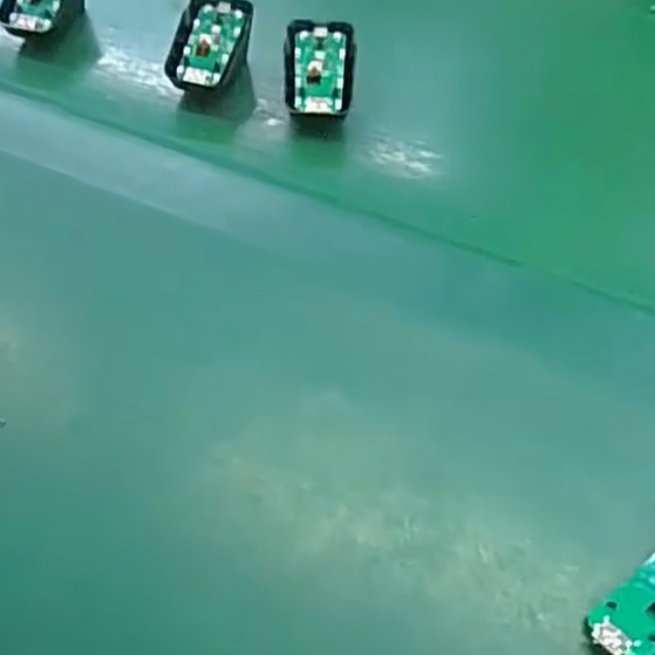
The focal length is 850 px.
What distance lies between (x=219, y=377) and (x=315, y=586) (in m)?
0.12

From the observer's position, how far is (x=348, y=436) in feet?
1.34

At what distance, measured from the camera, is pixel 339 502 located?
38.6 centimetres

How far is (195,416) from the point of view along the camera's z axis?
1.367 ft

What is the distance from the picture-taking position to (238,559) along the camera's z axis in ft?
1.24

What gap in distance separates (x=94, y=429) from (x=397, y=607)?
0.17 meters

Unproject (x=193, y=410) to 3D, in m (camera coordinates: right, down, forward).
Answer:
(-0.066, 0.041, 0.418)

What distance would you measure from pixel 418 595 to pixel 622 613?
0.08 metres

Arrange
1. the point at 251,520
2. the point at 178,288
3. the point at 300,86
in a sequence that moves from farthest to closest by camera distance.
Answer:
the point at 300,86 > the point at 178,288 > the point at 251,520

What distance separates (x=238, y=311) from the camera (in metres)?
0.45

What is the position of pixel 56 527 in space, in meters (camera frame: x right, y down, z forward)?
(-0.124, 0.092, 0.383)

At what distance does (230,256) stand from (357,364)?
98mm

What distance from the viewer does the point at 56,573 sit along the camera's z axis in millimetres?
372

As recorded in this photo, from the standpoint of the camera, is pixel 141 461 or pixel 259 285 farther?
pixel 259 285

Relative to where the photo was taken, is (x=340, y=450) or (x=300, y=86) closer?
(x=340, y=450)

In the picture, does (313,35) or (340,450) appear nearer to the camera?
(340,450)

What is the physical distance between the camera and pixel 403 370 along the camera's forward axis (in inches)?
16.74

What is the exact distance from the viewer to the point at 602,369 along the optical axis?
0.42 metres

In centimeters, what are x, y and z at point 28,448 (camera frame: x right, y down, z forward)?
(-14.3, 5.8, 39.8)

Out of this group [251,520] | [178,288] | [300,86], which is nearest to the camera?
[251,520]

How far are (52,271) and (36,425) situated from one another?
9.2cm

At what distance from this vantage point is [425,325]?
1.439 ft

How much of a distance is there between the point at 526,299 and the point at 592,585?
0.495 feet
